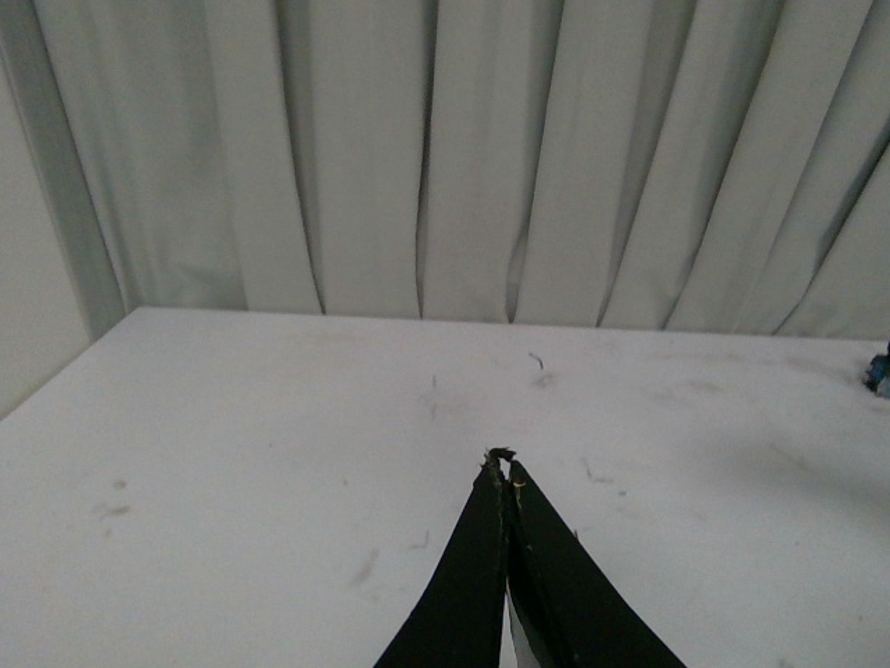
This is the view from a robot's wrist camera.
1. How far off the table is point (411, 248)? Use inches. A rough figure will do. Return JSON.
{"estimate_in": 4}
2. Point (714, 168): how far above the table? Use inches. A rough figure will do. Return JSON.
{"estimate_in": 8}
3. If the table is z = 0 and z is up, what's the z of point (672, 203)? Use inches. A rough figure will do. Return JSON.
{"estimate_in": 7}
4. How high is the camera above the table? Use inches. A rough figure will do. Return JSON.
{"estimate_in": 13}
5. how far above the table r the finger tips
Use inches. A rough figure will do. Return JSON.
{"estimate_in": 11}
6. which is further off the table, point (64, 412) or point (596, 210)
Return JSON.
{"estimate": "point (596, 210)"}
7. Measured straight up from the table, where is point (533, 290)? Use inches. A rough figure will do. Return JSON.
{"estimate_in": 2}
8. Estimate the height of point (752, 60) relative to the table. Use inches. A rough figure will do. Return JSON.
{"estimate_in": 13}
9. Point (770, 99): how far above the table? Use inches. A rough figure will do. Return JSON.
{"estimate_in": 11}
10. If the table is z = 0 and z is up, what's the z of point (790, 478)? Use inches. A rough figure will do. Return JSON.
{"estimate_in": 0}
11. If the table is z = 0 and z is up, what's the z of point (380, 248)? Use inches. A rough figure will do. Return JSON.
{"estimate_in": 4}
